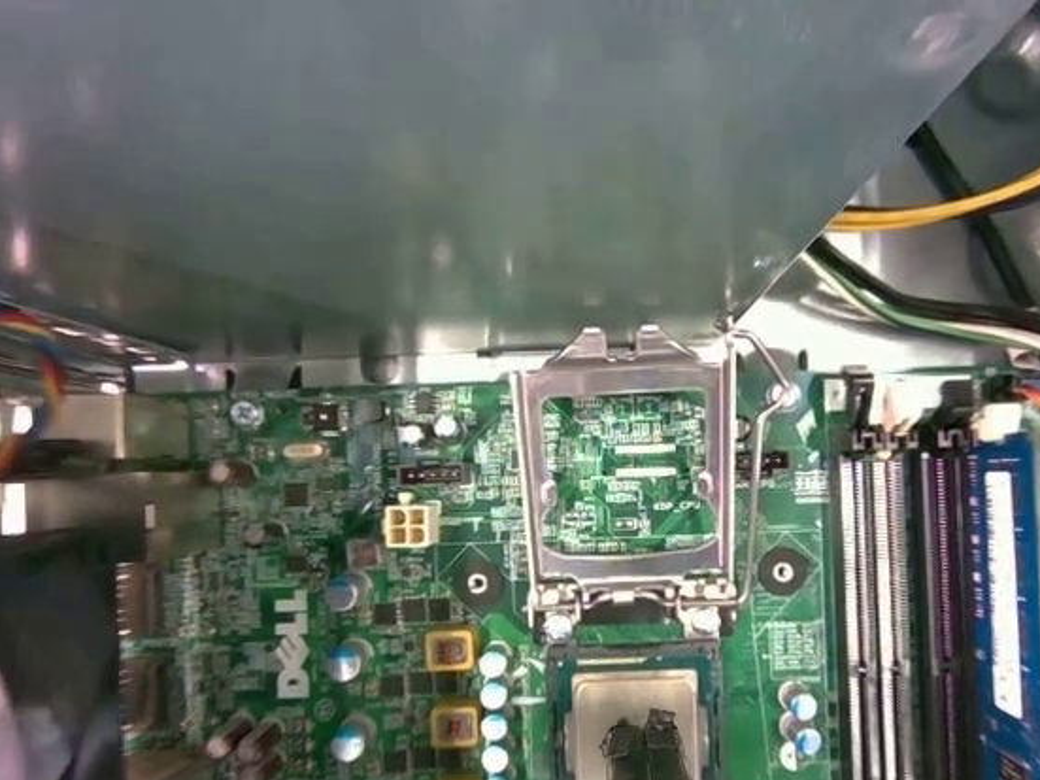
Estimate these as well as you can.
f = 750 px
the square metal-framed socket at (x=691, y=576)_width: 4.8 centimetres
